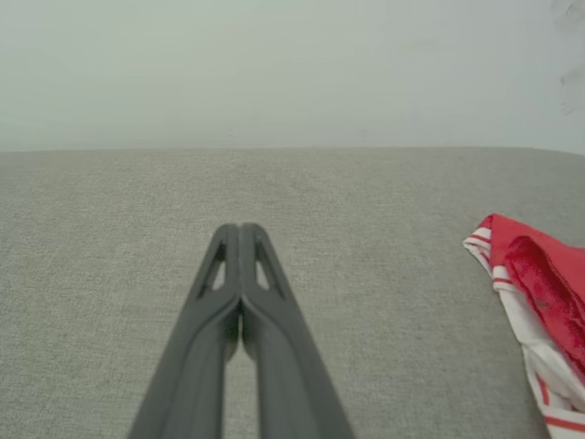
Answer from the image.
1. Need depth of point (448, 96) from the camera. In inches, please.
24.2 in
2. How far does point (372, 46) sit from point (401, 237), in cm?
34.8 cm
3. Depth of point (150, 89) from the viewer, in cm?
59.2 cm
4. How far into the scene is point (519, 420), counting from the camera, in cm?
22.4 cm
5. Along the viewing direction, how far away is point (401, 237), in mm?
330 mm
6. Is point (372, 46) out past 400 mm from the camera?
Yes
